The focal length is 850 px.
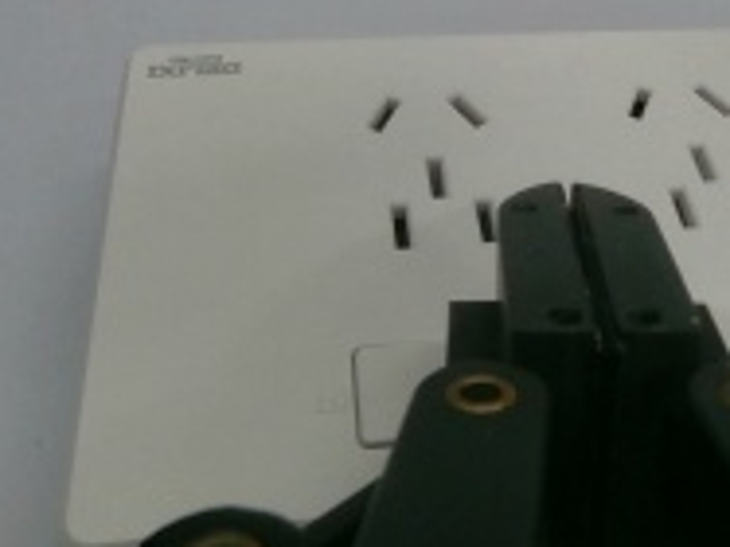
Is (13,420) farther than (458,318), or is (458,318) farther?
(13,420)

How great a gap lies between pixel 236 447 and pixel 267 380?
0.02 meters

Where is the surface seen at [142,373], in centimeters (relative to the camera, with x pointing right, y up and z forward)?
(-2.7, -1.2, 11.1)

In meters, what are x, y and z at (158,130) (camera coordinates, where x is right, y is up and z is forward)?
(-0.032, 0.023, 0.137)

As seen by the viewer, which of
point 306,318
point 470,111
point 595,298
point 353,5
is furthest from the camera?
point 353,5

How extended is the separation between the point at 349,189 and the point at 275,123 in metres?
0.02

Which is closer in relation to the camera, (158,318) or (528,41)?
(158,318)

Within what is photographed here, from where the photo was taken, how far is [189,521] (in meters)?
0.07

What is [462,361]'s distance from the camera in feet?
0.25

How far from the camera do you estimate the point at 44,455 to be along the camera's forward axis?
0.436 ft

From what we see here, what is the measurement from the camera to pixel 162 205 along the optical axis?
5.07 inches

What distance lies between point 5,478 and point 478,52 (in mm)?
99

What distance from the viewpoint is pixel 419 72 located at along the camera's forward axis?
0.14 metres

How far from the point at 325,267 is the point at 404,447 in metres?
0.06

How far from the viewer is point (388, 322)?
0.376 ft

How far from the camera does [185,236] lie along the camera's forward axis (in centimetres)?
12.5

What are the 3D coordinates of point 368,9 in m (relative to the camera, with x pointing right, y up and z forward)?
(0.001, 0.060, 0.192)

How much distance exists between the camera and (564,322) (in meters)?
0.08

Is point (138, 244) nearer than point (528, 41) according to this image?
Yes

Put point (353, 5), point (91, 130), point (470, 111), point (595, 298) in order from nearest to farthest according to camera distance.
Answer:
point (595, 298) < point (470, 111) < point (91, 130) < point (353, 5)

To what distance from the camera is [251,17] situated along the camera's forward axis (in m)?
0.19

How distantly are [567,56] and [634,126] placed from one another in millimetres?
20
